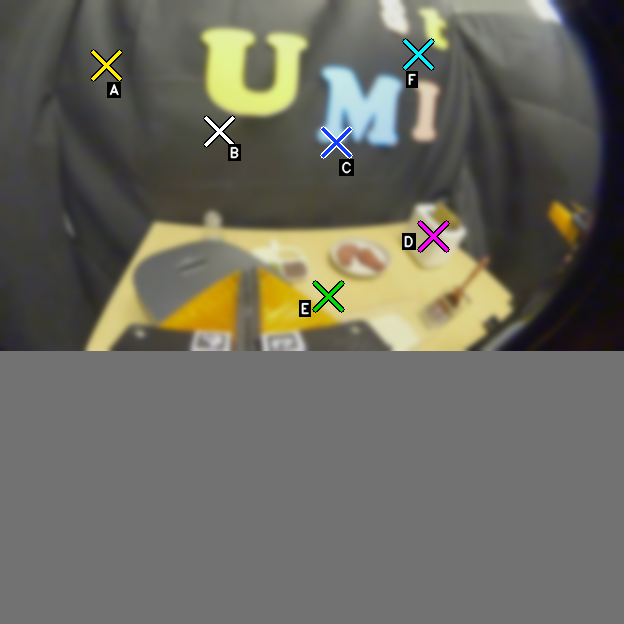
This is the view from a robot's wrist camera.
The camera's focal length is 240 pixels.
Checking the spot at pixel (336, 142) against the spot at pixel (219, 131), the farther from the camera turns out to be the spot at pixel (336, 142).
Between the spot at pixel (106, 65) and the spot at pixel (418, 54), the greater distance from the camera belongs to the spot at pixel (418, 54).
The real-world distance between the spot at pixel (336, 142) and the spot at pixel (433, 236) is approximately 524 millimeters.
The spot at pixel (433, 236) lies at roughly 719 millimeters from the camera.
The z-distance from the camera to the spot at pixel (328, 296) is 569 millimeters.
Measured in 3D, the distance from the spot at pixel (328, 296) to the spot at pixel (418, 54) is 1090 millimeters.
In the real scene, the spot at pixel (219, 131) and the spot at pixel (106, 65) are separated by 478 millimeters, point to point.
